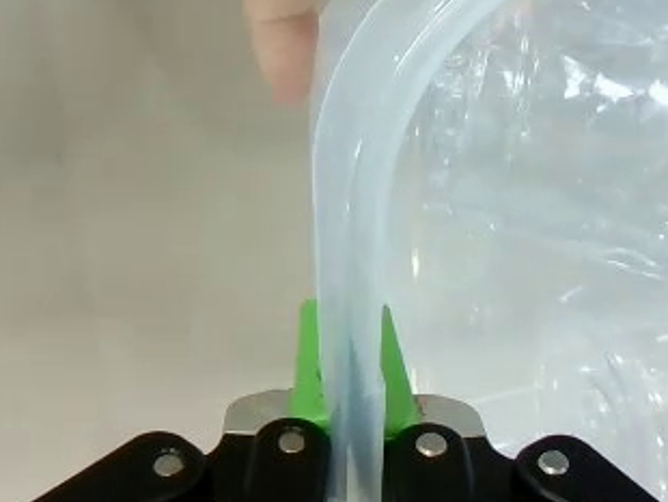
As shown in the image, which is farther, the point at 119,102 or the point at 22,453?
the point at 22,453

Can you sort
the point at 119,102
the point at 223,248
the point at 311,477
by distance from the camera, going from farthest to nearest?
the point at 223,248
the point at 119,102
the point at 311,477

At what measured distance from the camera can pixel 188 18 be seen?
281 millimetres

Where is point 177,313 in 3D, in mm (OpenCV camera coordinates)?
(-67, 28, 334)

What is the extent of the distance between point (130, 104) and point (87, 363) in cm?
12.1

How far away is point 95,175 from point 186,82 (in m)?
0.052

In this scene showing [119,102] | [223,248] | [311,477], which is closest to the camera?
[311,477]

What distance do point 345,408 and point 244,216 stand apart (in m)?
0.204

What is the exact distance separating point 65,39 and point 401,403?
214 millimetres

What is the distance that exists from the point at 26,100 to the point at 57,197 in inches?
1.65

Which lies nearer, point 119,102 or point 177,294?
point 119,102

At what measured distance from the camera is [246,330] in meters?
0.345

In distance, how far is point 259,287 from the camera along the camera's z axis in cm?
33.7

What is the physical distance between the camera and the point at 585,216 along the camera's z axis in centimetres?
23.4

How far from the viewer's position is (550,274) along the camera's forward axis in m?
0.238

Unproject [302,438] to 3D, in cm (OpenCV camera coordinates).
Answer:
(-0.4, 2.7, 11.1)

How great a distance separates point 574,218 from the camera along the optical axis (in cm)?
23.3

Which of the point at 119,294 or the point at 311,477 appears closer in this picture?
the point at 311,477

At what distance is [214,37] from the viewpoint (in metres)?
0.286

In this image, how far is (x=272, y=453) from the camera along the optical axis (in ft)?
0.351

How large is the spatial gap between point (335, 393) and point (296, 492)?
0.082 feet

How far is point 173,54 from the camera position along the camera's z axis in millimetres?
285

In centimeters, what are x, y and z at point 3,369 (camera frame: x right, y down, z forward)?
(-14.8, 5.6, 33.0)
